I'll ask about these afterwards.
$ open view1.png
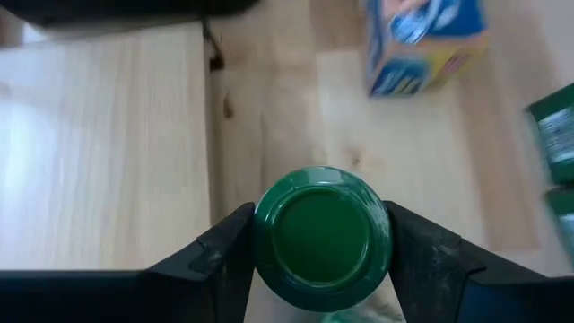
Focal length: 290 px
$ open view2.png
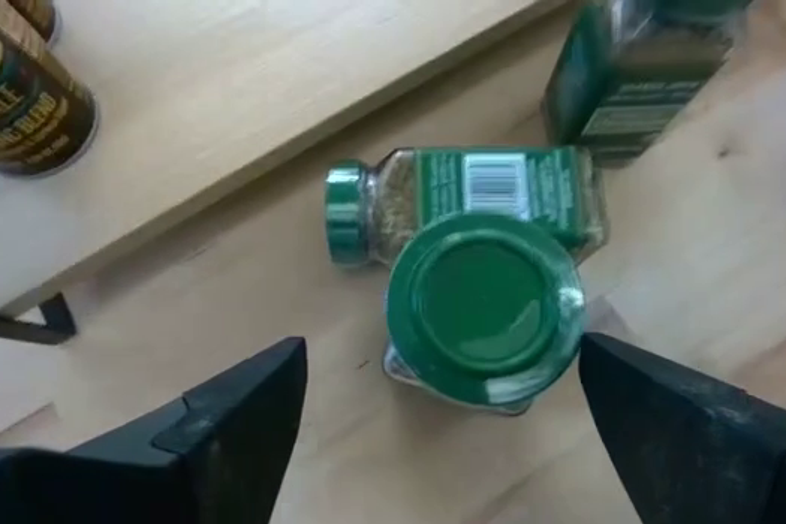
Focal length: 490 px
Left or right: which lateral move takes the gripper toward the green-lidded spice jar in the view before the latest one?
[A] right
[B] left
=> A
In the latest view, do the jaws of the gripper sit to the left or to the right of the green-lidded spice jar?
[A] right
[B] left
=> B
